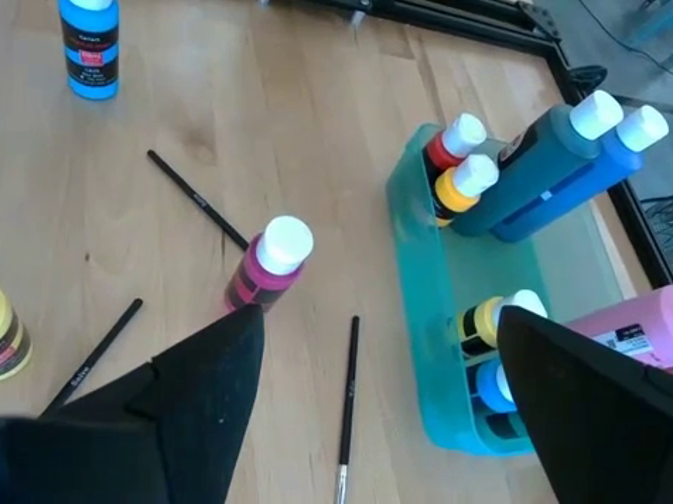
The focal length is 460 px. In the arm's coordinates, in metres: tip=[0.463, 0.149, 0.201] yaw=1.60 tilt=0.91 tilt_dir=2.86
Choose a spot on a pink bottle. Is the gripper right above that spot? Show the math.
Pink bottle: at (663, 326)
Where the gripper would land: (234, 427)
Gap right in the image ≈ 0.239 m
Gap up in the image ≈ 0.055 m
Image right, in the arm's axes = (cos(yaw), sin(yaw)) = (cos(1.60), sin(1.60)) = (-0.029, 1.000)
Image up, in the arm's axes = (-sin(yaw), cos(yaw)) = (-1.000, -0.029)
Move = gap right × image right + gap up × image up = 0.239 × (-0.029, 1.000) + 0.055 × (-1.000, -0.029) = (-0.062, 0.237) m
Target = tip + move = (0.463, 0.149) + (-0.062, 0.237) = (0.401, 0.386) m
Length of the move = √((-0.062)² + 0.237²) = 0.245 m
Lined up (within 0.02 m)? 0.245 ≥ 0.02, so no
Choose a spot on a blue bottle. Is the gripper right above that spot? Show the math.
Blue bottle: at (101, 24)
Where the gripper would land: (234, 427)
Gap right in the image ≈ -0.123 m
Gap up in the image ≈ 0.224 m
Image right, in the arm's axes = (cos(yaw), sin(yaw)) = (cos(1.60), sin(1.60)) = (-0.029, 1.000)
Image up, in the arm's axes = (-sin(yaw), cos(yaw)) = (-1.000, -0.029)
Move = gap right × image right + gap up × image up = -0.123 × (-0.029, 1.000) + 0.224 × (-1.000, -0.029) = (-0.220, -0.129) m
Target = tip + move = (0.463, 0.149) + (-0.220, -0.129) = (0.243, 0.020) m
Length of the move = √((-0.220)² + (-0.129)²) = 0.255 m
Lined up (within 0.02 m)? 0.255 ≥ 0.02, so no
